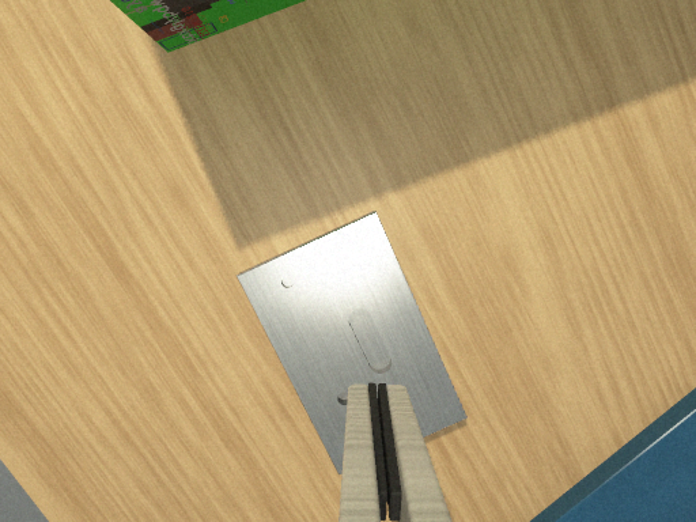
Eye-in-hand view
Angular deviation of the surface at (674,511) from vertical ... 90°
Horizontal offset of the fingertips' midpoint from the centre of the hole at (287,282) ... 4.3cm
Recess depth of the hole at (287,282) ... 0.3cm
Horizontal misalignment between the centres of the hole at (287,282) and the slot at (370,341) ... 4.3cm
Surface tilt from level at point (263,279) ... 0°
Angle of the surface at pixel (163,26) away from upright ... 0°
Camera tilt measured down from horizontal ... 81°
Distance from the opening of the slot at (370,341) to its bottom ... 0.4cm
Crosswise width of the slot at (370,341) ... 1.0cm
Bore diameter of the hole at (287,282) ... 0.5cm
